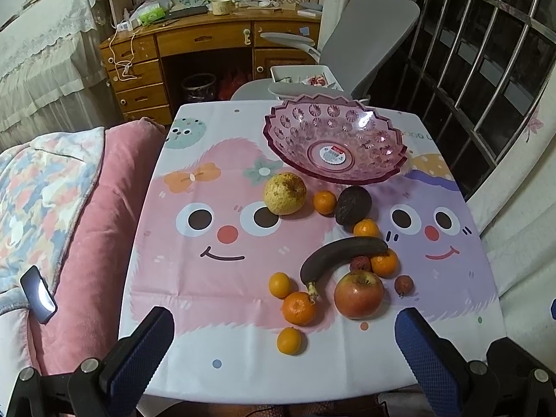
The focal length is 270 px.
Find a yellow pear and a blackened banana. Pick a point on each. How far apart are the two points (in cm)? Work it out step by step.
Yellow pear: at (284, 194), depth: about 39.7 cm
Blackened banana: at (341, 255), depth: about 37.9 cm
Offset across the image: about 12.4 cm
Depth offset = 39.7 - 37.9 = 1.8 cm
Total distance = sqrt(offset across the image^2 + depth offset^2) = sqrt(12.4^2 + 1.8^2) = 12.5 cm
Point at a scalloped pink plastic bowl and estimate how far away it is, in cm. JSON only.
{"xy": [335, 149], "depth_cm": 52.7}
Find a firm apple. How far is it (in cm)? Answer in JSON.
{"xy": [358, 294], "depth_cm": 32.2}
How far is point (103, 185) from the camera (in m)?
0.627
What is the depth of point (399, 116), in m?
0.627
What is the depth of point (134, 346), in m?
0.080
